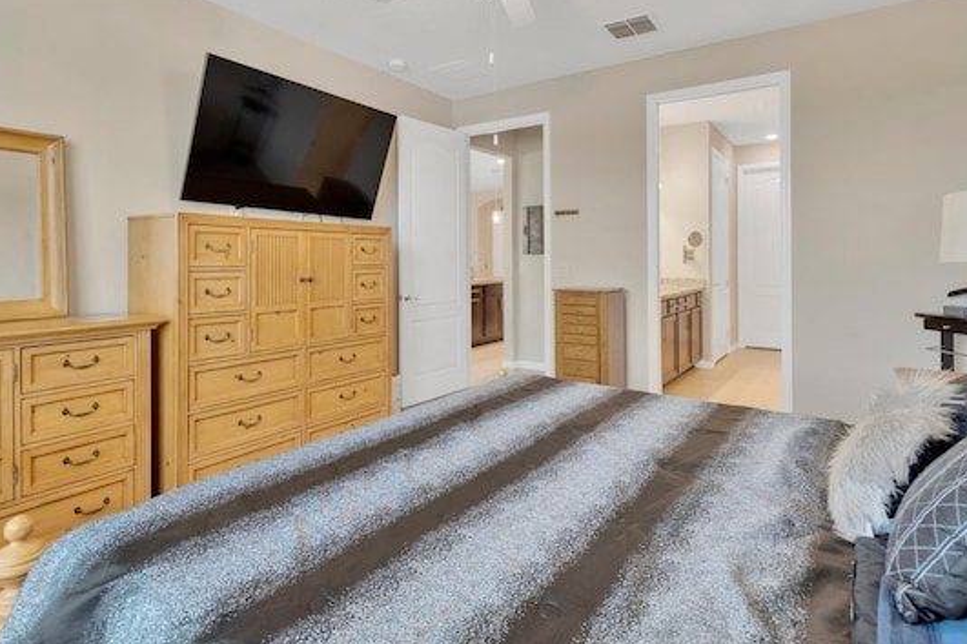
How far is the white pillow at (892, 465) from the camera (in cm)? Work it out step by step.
Edge pixels: (948, 373), (833, 530)
Real size ~ 40.1 cm
Size in pixels = sqrt((948 - 833)**2 + (530 - 373)**2) = 195 px
Focal length ~ 520 px
Distance from the camera = focal length * real size / size in pixels = 520 * 40.1 / 195 = 106.9 cm
